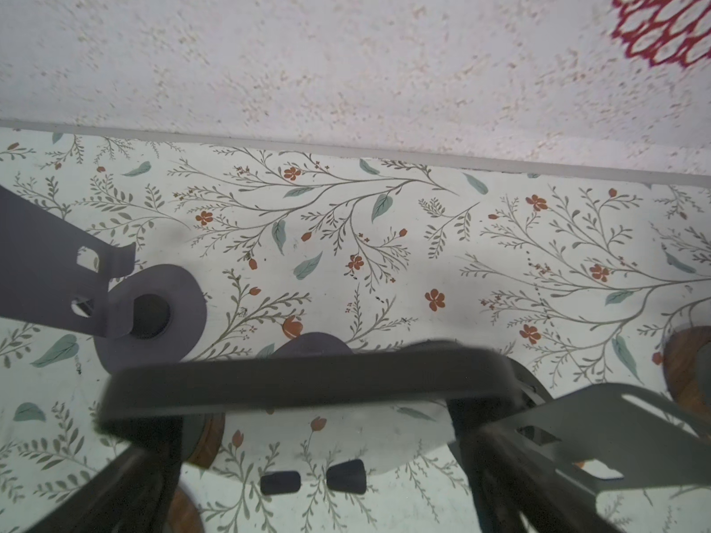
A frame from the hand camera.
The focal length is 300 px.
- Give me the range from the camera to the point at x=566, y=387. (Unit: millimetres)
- Close to 232 millimetres.
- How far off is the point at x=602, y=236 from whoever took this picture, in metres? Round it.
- About 0.29 metres.
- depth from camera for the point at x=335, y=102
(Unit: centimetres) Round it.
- I'd say 30 centimetres.
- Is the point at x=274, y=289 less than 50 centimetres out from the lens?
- Yes
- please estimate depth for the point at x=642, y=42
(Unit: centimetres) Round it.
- About 27 centimetres from the camera.
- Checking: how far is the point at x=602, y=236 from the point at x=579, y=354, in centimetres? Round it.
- About 11 centimetres, straight-line.
